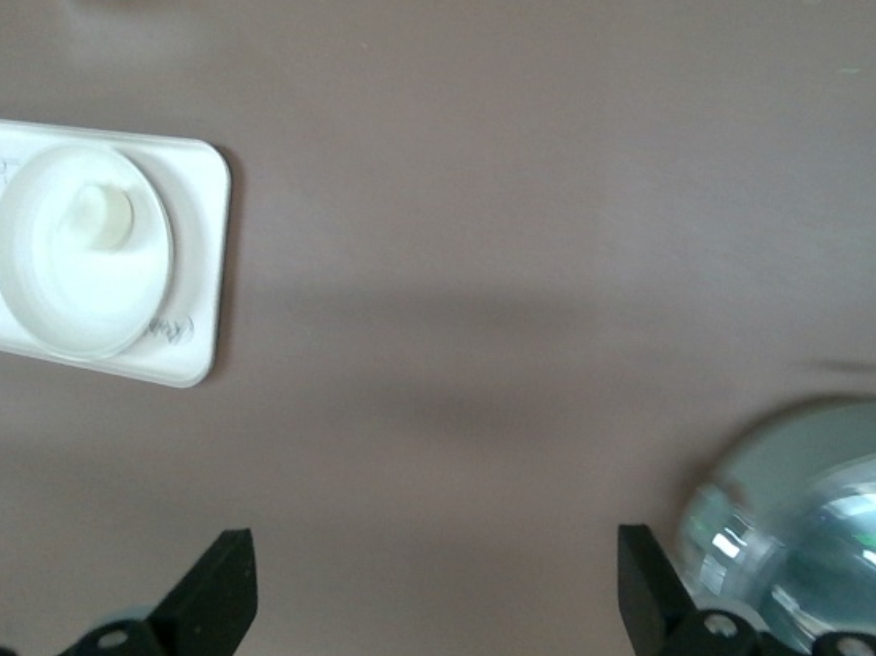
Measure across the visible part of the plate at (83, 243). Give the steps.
True size ≈ 20.2 cm
Opposite edges: (82, 145), (82, 359)
Apparent size = 359 − 145 = 214 px
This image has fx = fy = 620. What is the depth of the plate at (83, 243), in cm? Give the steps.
Distance from the camera = focal length × true size ÷ apparent size = 620 × 20.2 ÷ 214 = 58.5 cm
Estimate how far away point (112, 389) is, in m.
0.59
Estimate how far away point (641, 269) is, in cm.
46.5
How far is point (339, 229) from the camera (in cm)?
52.2
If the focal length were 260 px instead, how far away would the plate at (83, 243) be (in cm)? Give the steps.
Distance from the camera = focal length × true size ÷ apparent size = 260 × 20.2 ÷ 214 = 24.5 cm
